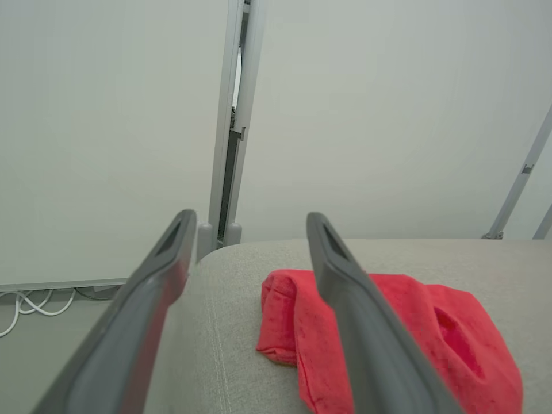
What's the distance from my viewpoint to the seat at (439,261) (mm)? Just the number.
492
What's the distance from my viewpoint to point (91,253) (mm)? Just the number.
656
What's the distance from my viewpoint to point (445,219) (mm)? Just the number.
1069
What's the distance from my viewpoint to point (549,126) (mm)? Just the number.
1017
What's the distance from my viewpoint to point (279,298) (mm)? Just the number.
278
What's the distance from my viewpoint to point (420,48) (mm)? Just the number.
727
